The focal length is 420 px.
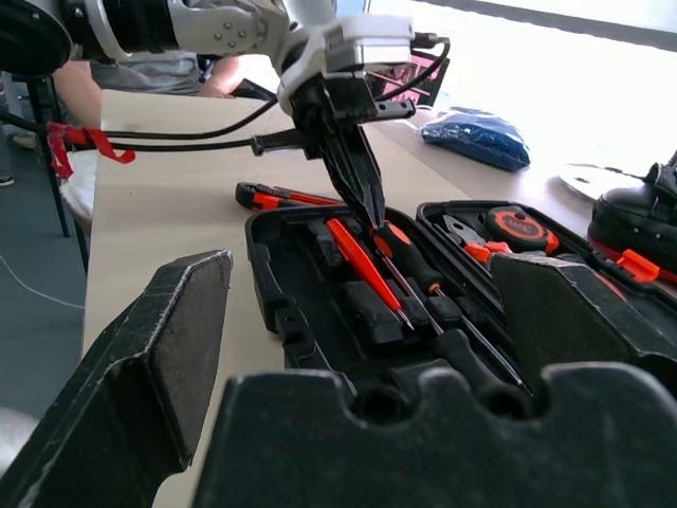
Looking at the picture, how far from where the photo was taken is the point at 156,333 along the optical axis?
61 millimetres

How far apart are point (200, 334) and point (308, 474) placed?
0.041 m

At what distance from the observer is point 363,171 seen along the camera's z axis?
310mm

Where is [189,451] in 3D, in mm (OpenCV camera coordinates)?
(-24, 33, 69)

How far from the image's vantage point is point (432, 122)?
25.10 inches

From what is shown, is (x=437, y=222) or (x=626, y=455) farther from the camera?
(x=437, y=222)

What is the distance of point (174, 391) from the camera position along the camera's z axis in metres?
0.064

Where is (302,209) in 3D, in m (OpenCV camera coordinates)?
(-0.022, -0.033, 0.314)

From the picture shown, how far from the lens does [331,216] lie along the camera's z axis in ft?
1.066

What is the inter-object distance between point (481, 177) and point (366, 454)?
0.570 metres

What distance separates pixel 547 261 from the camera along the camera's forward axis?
81 millimetres

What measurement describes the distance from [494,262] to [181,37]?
30.2 cm

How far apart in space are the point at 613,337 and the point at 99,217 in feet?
1.123

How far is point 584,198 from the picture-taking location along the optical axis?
0.569 m

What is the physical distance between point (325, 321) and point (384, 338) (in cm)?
4.0

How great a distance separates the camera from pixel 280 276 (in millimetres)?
283

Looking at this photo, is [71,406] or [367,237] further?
[367,237]

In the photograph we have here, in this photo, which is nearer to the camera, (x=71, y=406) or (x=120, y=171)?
(x=71, y=406)

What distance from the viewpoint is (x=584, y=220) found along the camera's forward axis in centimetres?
49.5

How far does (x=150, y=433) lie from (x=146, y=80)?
142.8 centimetres

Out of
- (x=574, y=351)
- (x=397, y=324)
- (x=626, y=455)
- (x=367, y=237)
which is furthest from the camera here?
(x=367, y=237)

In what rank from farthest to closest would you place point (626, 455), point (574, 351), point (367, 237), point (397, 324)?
point (367, 237) → point (397, 324) → point (574, 351) → point (626, 455)

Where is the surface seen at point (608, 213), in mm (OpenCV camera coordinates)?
(277, -40, 413)
